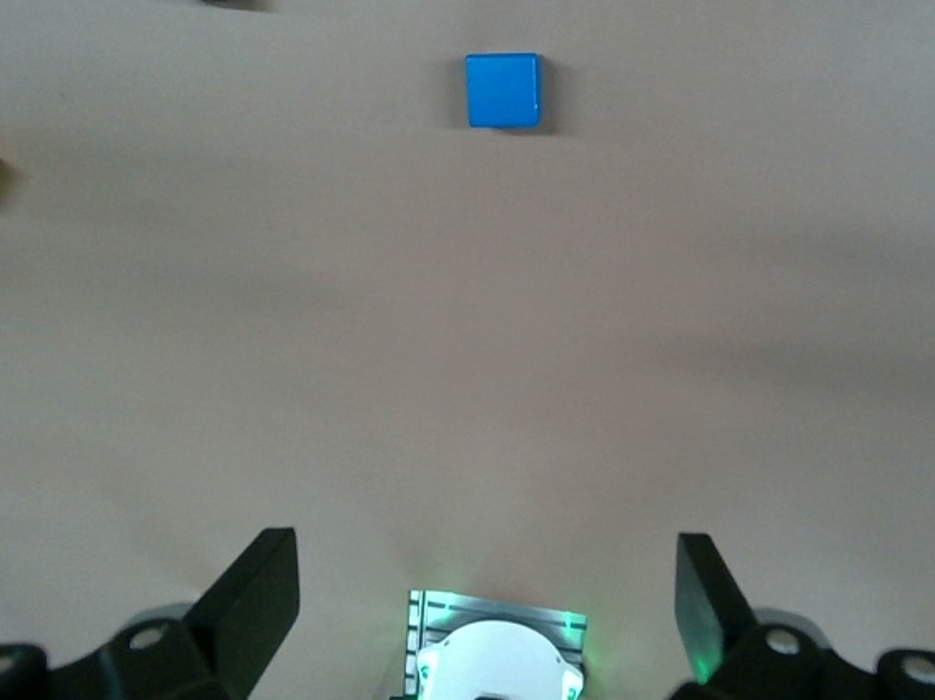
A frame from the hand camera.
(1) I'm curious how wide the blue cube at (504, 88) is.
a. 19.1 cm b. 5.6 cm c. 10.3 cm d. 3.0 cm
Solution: b
